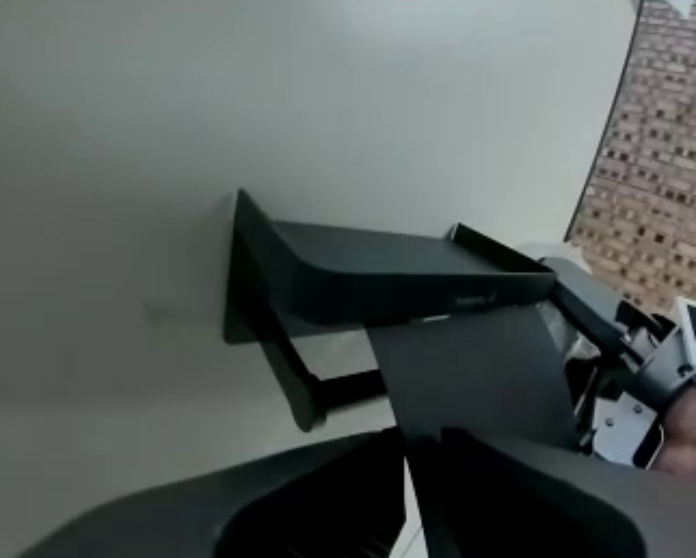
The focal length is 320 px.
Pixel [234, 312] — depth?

19.6 cm

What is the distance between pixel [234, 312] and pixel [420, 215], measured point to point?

14.5 cm

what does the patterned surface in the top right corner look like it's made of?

brick

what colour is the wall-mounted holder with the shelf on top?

black

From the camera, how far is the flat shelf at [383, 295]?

12.0 cm

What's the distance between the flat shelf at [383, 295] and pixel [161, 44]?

15.1 cm

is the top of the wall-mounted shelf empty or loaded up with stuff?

looks empty

